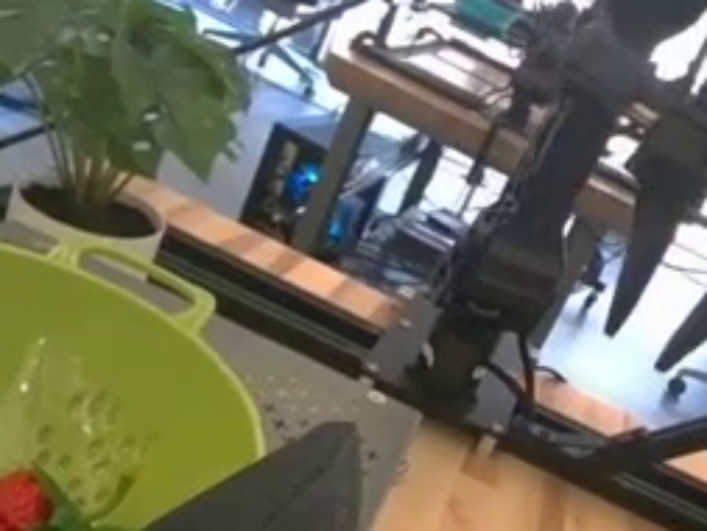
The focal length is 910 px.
For point (632, 381) and point (205, 51), which is farther from the camera?
(a) point (205, 51)
(b) point (632, 381)
(b) point (632, 381)
For point (375, 57) and point (60, 381), which is farther from the camera?
(a) point (375, 57)
(b) point (60, 381)
(a) point (375, 57)
For point (174, 252) and point (278, 205), which is farther from the camera?
(a) point (174, 252)
(b) point (278, 205)
(b) point (278, 205)
What is the direct line distance between point (174, 252) and point (278, 205)?
(a) 301 cm
(b) 178 cm
(b) 178 cm
Tell me the distance from the viewpoint to point (272, 496).
(a) 8 cm
(b) 36 cm
(c) 17 cm
(a) 8 cm
